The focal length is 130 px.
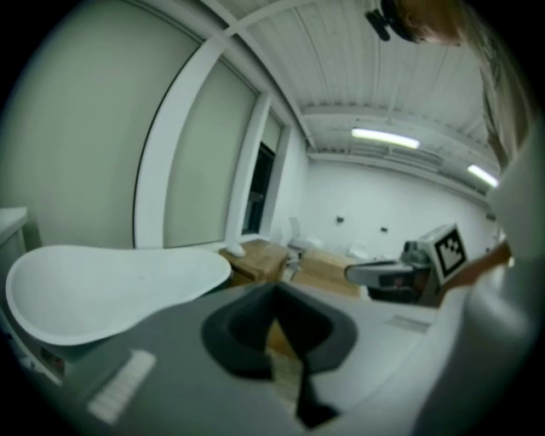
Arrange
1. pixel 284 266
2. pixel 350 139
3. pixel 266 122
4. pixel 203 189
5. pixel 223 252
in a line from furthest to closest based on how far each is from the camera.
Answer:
pixel 350 139 → pixel 266 122 → pixel 284 266 → pixel 203 189 → pixel 223 252

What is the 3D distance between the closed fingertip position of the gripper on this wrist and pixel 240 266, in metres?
0.941

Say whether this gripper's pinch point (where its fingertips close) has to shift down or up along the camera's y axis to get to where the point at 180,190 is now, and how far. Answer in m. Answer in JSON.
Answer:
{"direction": "up", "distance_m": 0.307}

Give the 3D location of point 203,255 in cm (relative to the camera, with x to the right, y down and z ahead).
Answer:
(-61.8, 33.2, 101.9)

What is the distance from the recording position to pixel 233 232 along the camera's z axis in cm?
153.5

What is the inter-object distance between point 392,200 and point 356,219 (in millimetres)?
994

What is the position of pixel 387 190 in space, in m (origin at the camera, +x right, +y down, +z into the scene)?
(2.677, -0.657, 2.419)

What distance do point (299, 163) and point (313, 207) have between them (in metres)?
1.186

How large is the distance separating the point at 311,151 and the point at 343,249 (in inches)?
101.21

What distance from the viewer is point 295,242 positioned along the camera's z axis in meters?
2.249

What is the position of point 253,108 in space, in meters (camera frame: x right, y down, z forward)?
(-0.272, -1.468, 1.400)

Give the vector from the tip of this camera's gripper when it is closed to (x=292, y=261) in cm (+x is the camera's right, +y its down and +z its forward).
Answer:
(33.6, 74.9, 215.1)

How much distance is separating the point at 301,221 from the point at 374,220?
71.48 inches

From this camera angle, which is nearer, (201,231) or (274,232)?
(201,231)

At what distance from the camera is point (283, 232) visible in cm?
282.9

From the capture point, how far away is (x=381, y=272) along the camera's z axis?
144 mm

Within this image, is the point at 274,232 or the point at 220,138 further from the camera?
the point at 274,232

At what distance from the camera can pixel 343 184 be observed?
9.534ft

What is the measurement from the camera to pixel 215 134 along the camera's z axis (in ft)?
3.692

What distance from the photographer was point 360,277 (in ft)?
0.535

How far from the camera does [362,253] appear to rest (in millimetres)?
2407

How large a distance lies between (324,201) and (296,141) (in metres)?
1.603

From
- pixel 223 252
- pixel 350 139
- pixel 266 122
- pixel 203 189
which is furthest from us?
pixel 350 139

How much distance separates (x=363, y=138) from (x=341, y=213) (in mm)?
1769

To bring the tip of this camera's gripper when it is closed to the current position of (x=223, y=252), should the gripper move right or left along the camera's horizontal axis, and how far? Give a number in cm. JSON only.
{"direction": "left", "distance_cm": 44.9}

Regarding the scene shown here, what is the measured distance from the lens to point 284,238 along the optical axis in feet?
9.663

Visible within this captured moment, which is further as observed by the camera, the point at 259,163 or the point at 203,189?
the point at 259,163
